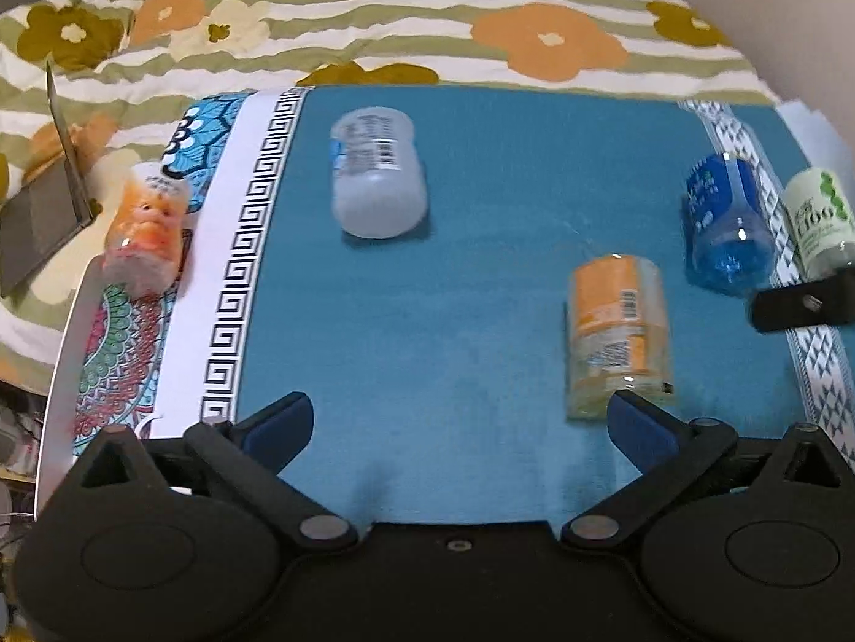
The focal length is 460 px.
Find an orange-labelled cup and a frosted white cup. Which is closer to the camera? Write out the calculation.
Orange-labelled cup: at (617, 332), depth ≈ 22.3 cm
Frosted white cup: at (377, 185), depth ≈ 26.7 cm
Comparison: 22.3 < 26.7
Closer: orange-labelled cup
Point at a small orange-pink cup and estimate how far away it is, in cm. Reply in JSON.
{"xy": [146, 233], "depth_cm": 24.4}
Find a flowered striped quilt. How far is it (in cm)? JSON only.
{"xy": [408, 20], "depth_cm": 76.1}
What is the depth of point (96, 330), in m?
0.250
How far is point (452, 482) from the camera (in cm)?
23.9
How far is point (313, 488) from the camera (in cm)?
23.2
